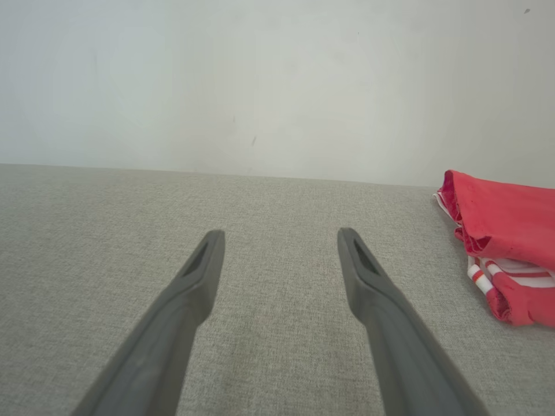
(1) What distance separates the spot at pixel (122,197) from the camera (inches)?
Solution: 10.9 in
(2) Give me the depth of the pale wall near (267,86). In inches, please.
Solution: 18.2 in
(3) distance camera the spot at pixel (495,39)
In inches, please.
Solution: 14.9 in
